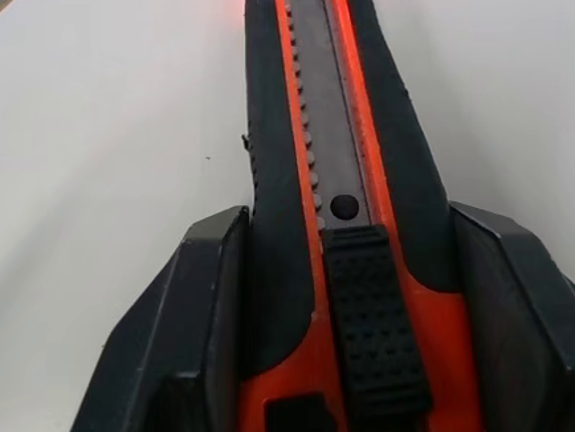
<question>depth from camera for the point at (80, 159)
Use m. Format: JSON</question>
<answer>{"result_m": 0.121}</answer>
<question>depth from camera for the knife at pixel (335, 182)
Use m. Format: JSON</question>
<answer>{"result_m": 0.100}</answer>
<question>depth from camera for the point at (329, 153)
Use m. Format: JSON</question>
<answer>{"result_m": 0.104}</answer>
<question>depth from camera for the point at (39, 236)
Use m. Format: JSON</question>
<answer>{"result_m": 0.112}</answer>
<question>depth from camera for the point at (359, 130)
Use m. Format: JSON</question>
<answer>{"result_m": 0.102}</answer>
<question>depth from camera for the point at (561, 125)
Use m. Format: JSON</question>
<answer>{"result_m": 0.118}</answer>
